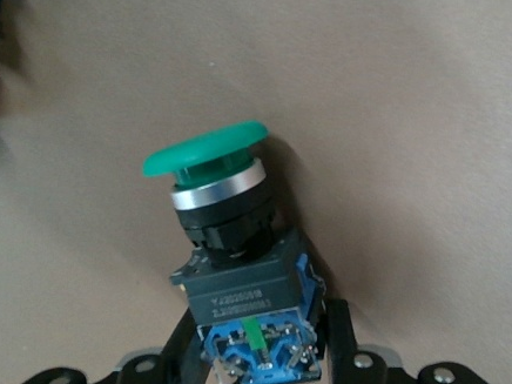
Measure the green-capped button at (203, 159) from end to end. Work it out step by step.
Real size ~ 3.1 cm
Edges: (163, 174), (264, 137)
Size in pixels = sqrt((264 - 163)**2 + (174 - 137)**2) = 108 px
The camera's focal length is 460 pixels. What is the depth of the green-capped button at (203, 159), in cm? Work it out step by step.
Distance = focal length * real size / size in pixels = 460 * 3.1 / 108 = 13.2 cm
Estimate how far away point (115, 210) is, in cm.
17.0
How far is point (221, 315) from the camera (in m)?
0.130
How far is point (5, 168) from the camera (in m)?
0.179
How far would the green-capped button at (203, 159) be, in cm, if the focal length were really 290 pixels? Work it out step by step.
Distance = focal length * real size / size in pixels = 290 * 3.1 / 108 = 8.3 cm
